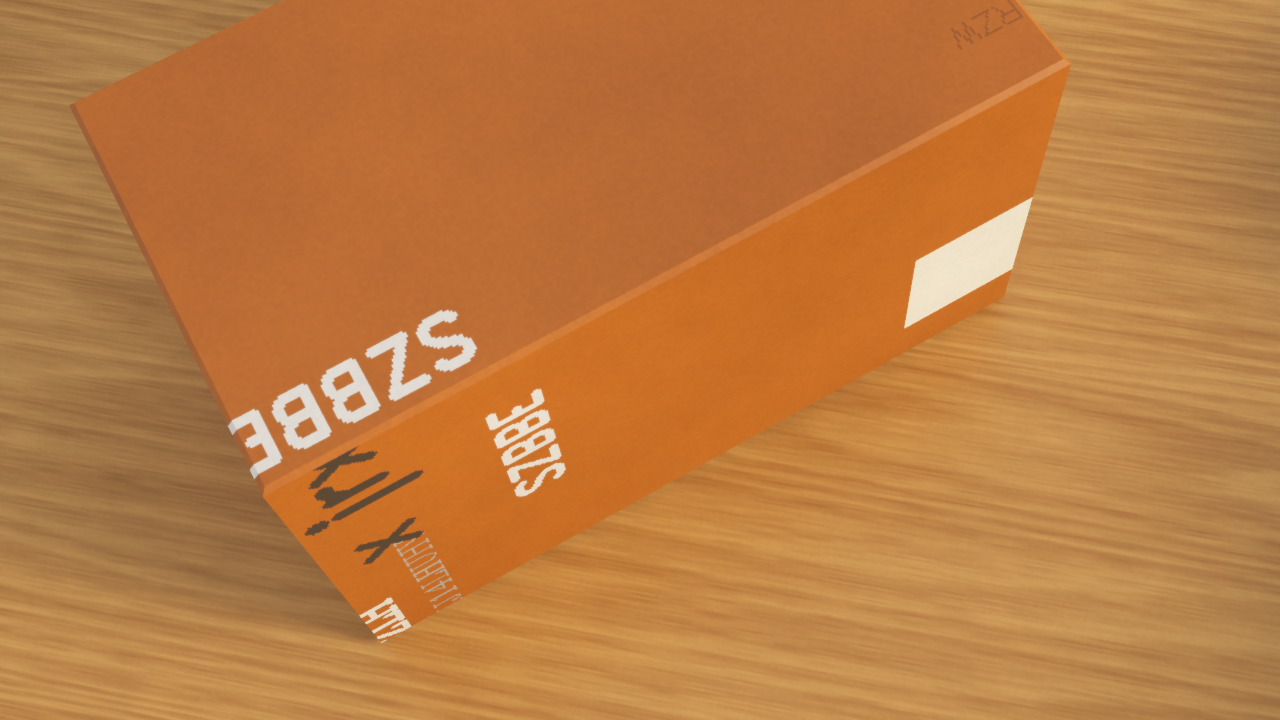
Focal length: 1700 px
(1) Determine whether the box at column 559, row 244 is positioned at a distance of less than 0.1m from the camera.
1) Yes
2) No
Solution: 2
(2) Estimate, in the real 3D scene, the distance from the spot at pixel column 651, row 691 to the box at column 559, row 244.
1) 0.083m
2) 0.025m
3) 0.038m
4) 0.056m
Solution: 1
(3) Estimate depth: the spot at pixel column 651, row 691.
1) 0.152m
2) 0.267m
Solution: 2
(4) Is it more than 0.16m from the camera to the spot at pixel column 75, row 305?
1) Yes
2) No
Solution: 1
(5) Who's farther from the camera here, the spot at pixel column 493, row 278 or the spot at pixel column 249, row 6?
1) the spot at pixel column 493, row 278
2) the spot at pixel column 249, row 6
Solution: 2
(6) Tell me the distance from the viewpoint to the spot at pixel column 91, row 106.
1) 0.379m
2) 0.233m
Solution: 2
(7) What's the spatial distance between the spot at pixel column 91, row 106 and the spot at pixel column 493, row 278?
1) 0.031m
2) 0.063m
Solution: 2
